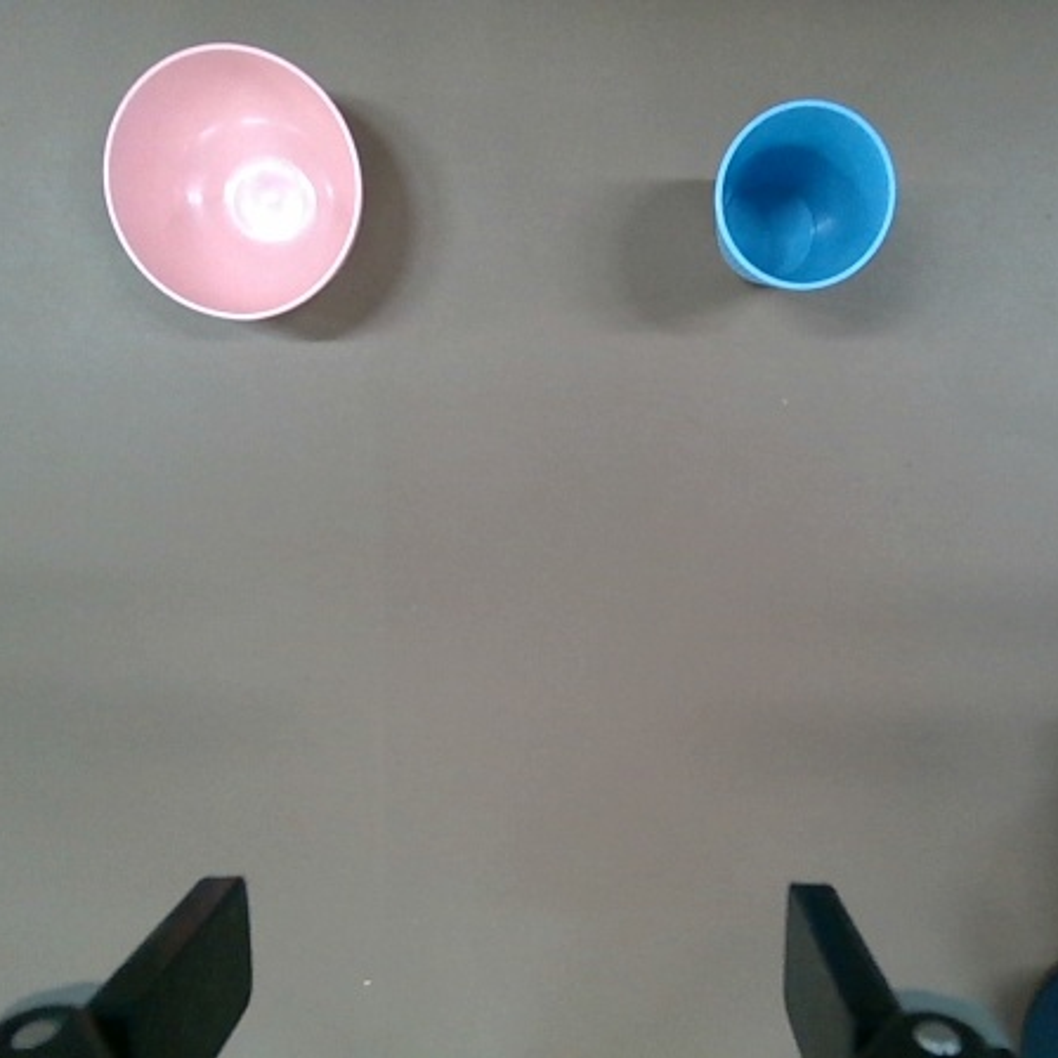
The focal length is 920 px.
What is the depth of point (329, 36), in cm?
50.7
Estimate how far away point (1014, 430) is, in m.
0.541
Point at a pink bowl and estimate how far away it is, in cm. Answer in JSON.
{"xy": [232, 166], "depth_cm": 51.0}
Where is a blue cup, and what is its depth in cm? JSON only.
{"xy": [808, 171], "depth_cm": 48.0}
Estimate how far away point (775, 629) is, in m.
0.569
